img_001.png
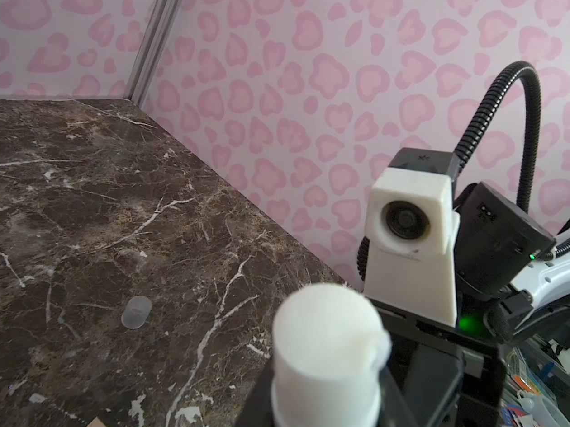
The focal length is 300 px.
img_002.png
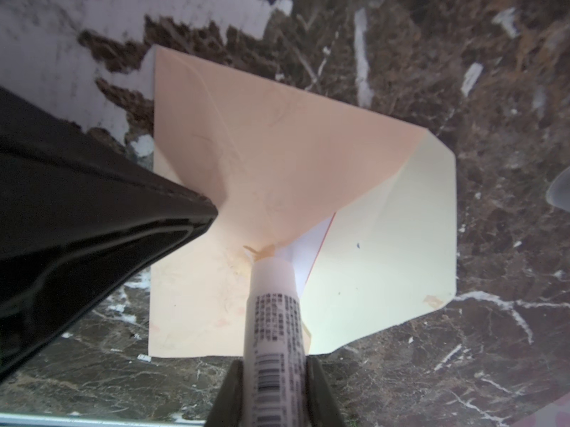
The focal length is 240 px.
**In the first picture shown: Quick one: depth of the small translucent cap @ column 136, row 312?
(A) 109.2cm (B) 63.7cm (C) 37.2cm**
C

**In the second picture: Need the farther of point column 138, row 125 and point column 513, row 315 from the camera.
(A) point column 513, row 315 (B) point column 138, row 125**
A

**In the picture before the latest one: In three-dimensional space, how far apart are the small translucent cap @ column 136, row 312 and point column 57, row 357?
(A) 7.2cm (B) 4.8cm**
A

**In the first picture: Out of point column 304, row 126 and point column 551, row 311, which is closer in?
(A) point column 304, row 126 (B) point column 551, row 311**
B

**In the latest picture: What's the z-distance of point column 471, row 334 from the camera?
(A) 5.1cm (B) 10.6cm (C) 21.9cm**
C

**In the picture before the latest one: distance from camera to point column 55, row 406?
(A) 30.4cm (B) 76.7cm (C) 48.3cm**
A

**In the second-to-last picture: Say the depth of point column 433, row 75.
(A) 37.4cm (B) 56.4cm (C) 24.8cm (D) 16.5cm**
B

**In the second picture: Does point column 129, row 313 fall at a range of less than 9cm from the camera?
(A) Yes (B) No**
B

